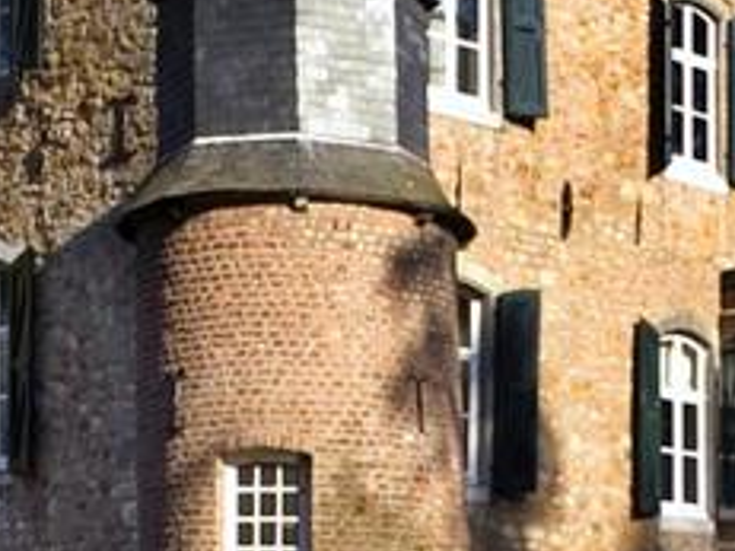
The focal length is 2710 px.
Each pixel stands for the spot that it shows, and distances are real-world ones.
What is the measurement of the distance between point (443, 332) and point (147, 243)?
1845 millimetres

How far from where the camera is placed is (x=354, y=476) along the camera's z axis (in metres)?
15.4

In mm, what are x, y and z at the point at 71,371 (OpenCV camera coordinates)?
(-2067, 671, 19133)

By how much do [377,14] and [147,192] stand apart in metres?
1.75

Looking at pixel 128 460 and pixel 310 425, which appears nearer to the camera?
pixel 310 425

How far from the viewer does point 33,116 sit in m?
19.6

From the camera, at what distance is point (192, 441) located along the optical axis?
1573cm

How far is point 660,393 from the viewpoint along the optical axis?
21.6 meters

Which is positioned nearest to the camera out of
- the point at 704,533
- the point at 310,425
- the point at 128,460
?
the point at 310,425

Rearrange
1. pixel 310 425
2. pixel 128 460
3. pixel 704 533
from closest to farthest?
1. pixel 310 425
2. pixel 128 460
3. pixel 704 533

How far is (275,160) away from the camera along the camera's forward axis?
621 inches

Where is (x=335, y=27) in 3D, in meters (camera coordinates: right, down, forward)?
(-0.18, -1.47, 16.18)

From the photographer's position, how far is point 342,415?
1547 cm

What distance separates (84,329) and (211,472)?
364 cm

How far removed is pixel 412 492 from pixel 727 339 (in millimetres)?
7167

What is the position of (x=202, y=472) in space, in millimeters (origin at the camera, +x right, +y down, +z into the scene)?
(-951, 1136, 15670)

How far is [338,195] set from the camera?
15626 mm

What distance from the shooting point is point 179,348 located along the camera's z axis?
15.8 m

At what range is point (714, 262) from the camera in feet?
72.8

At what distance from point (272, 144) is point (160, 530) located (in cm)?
233

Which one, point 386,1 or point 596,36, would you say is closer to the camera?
point 386,1

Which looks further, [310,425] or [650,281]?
[650,281]

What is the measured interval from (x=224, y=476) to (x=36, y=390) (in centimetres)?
399
